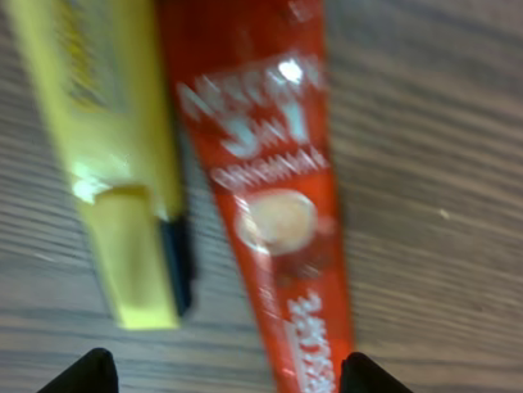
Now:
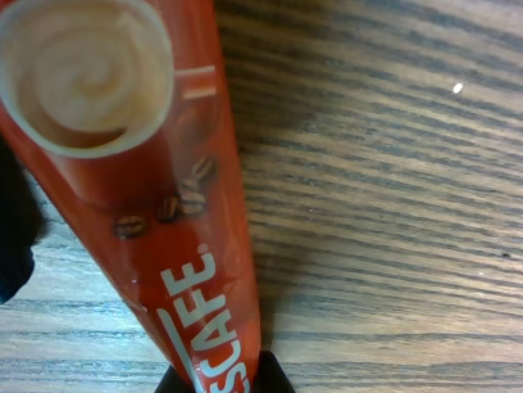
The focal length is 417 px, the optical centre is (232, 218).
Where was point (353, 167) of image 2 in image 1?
[385, 252]
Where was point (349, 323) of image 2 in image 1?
[376, 349]
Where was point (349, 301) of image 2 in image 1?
[377, 333]
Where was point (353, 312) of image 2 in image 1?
[379, 341]
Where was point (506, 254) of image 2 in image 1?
[478, 308]
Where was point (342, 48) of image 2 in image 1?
[383, 194]
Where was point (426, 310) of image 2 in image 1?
[427, 343]
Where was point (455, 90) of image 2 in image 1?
[442, 216]
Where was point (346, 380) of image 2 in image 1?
out of view
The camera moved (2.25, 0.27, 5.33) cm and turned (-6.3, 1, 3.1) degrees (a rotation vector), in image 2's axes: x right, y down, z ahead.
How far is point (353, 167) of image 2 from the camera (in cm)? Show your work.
In image 1: (385, 252)
Lens distortion: small
Without the rotation = (385, 252) rotated by (6.3, -1, -3.1) degrees = (377, 198)
Parallax in y = 198 - 167 = 31 px
Pixels from centre = 198 - 218 = -20 px
Depth = (focal length * move down - pixels from centre * move ahead) / parallax = (417 * 0.27 - (-20) * 5.33) / 31 = (112.59 - (-106.6)) / 31 = 219.19 / 31 = 7.1 cm
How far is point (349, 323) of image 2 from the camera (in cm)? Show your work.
In image 1: (376, 349)
Lens distortion: small
Without the rotation = (376, 349) rotated by (6.3, -1, -3.1) degrees = (370, 292)
Parallax in y = 292 - 323 = -31 px
Pixels from centre = 292 - 218 = 74 px
Depth = (focal length * move down - pixels from centre * move ahead) / parallax = (417 * 0.27 - 74 * 5.33) / (-31) = (112.59 - 394.42) / (-31) = -281.83 / (-31) = 9.1 cm
